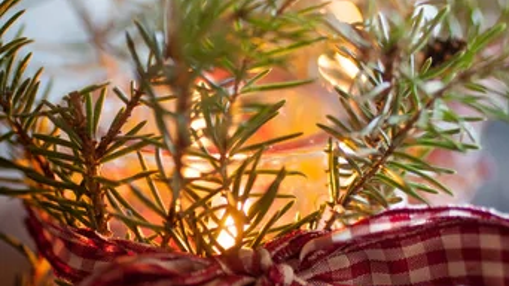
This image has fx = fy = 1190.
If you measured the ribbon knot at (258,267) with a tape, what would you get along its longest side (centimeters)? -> 1.9
